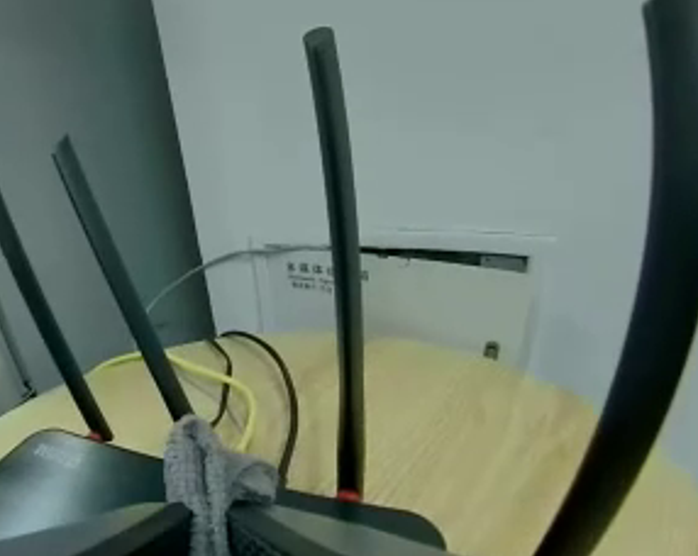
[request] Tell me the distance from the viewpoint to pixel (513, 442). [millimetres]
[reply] Roughly 228 mm
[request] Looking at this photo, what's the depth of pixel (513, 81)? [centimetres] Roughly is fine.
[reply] Roughly 28 cm
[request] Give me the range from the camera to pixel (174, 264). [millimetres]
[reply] Roughly 598 mm
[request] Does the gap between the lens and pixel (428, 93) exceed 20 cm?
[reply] Yes
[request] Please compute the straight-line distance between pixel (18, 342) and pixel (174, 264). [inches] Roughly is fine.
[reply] Roughly 13 in
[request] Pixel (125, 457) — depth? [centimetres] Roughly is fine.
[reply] Roughly 15 cm
